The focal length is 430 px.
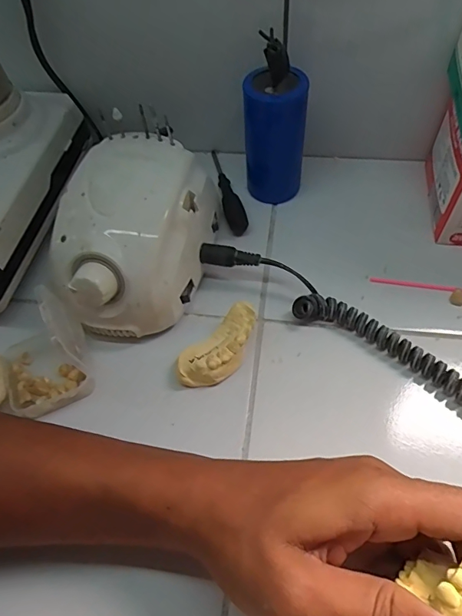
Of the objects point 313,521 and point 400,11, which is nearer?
point 313,521

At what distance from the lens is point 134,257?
0.941 feet

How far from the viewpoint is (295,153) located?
367 mm

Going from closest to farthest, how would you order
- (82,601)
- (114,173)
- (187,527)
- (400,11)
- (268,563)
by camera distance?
1. (268,563)
2. (187,527)
3. (82,601)
4. (114,173)
5. (400,11)

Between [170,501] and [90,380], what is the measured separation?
0.391 ft

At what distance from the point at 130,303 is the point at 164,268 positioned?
3.3 cm

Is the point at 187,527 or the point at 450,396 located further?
the point at 450,396

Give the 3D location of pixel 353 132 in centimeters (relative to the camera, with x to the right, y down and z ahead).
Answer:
(12.5, -17.9, 44.4)

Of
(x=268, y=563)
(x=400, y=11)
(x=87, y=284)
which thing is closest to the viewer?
(x=268, y=563)

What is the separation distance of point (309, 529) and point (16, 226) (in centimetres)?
28.3

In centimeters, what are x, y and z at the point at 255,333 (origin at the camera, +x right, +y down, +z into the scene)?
(1.8, 1.9, 32.6)

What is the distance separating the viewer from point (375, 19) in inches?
16.49

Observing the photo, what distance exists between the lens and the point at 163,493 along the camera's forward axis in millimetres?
210

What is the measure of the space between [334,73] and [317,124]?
48mm

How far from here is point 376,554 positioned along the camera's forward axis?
0.713 ft

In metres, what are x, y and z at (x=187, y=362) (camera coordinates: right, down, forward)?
(-0.030, 0.037, 0.300)

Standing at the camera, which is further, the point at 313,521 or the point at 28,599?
the point at 28,599

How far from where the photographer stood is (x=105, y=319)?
0.305m

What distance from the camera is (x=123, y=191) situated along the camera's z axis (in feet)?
0.987

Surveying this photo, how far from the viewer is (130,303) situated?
298 millimetres

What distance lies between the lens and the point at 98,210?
0.293m

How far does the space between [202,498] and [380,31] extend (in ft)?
1.468

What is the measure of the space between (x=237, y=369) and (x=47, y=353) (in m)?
0.140
